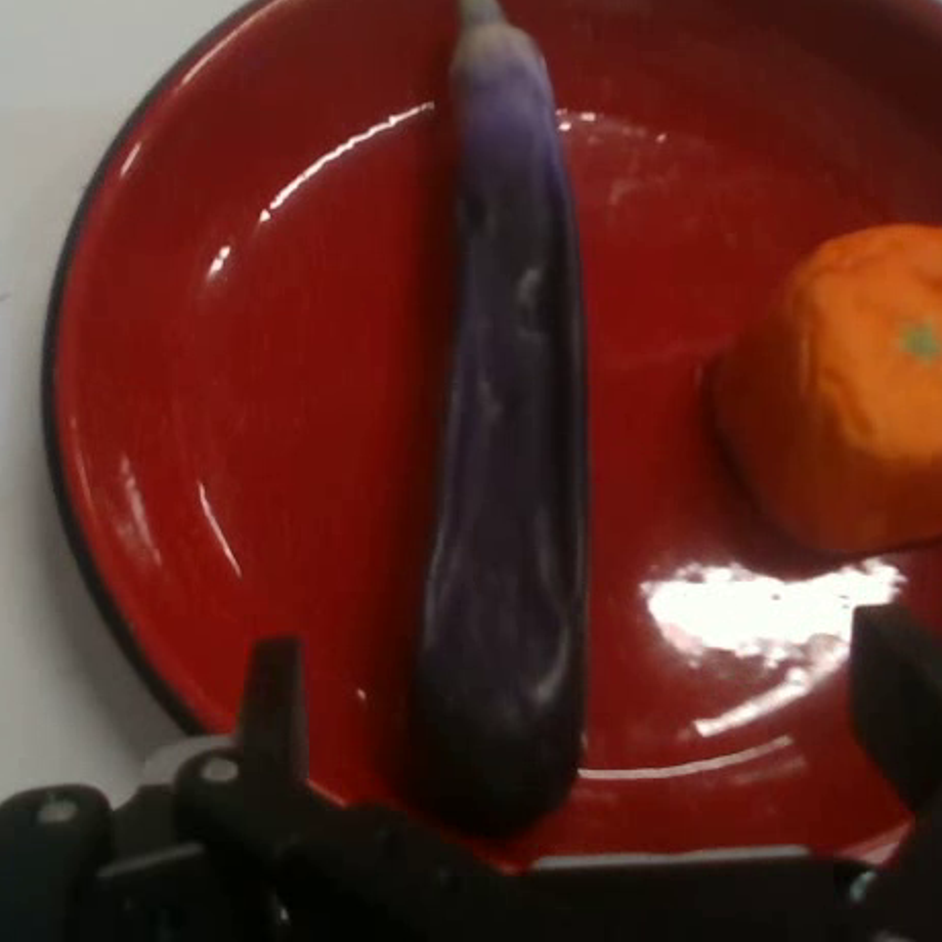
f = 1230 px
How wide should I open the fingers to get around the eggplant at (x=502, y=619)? 0.03 m.
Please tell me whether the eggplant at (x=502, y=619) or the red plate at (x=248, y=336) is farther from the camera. The red plate.
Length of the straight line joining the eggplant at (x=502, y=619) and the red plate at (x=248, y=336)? 0.10 m.
